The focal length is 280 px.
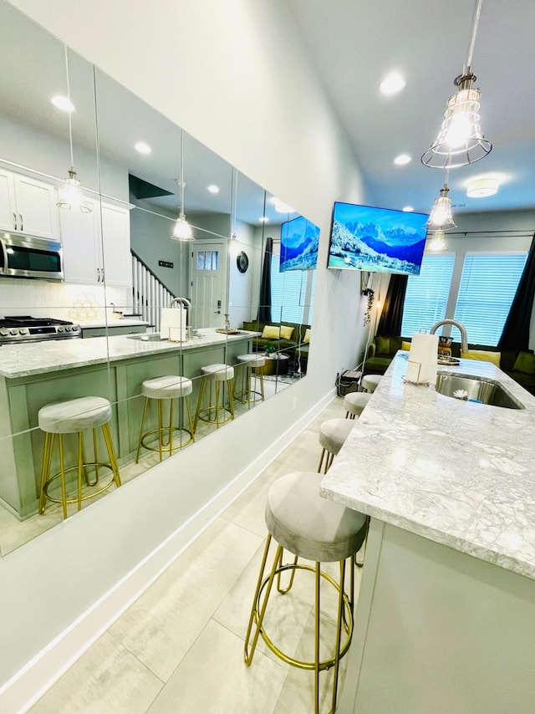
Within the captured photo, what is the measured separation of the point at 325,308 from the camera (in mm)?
3350

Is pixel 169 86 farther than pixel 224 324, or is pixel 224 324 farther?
pixel 224 324

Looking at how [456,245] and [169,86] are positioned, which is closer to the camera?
[169,86]

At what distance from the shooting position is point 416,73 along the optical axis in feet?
7.13

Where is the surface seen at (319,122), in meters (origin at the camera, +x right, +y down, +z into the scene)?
(0.46, -2.04, 2.44)

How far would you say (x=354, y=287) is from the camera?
4496mm

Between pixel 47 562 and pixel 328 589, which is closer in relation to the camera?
pixel 47 562

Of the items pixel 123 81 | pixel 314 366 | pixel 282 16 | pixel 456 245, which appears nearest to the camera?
pixel 123 81

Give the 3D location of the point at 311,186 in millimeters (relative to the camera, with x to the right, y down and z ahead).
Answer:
(397, -1541, 2529)

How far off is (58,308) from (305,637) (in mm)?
1711

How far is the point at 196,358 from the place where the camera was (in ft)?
5.24

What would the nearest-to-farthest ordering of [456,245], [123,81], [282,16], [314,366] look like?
[123,81] → [282,16] → [314,366] → [456,245]

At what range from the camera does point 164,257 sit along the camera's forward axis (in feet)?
4.23

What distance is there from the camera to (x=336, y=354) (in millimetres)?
4230

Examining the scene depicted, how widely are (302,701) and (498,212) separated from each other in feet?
22.5

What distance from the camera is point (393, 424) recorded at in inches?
43.8

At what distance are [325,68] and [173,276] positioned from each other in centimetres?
229

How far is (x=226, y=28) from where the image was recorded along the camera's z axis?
135 cm

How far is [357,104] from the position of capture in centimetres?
259

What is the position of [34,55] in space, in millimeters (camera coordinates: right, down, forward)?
(-646, -836, 774)

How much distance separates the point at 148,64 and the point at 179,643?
234cm

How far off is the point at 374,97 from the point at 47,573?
382 centimetres

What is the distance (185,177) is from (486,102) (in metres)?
2.95
